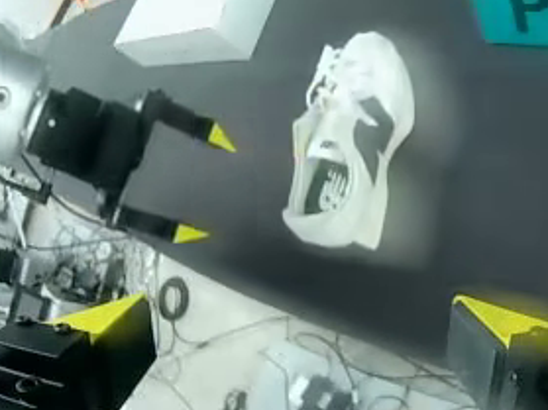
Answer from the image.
- Seen from the reverse side of a transparent slide of this photo, which side of the shoe at (352, 128) is the white shoebox at (205, 2) on: left or right?
a) right
b) left
- a)
- If this photo were rotated 90 degrees counterclockwise, would the white shoebox at (205, 2) be above or below the shoe at (352, 128)?
a) above
b) below
- b)
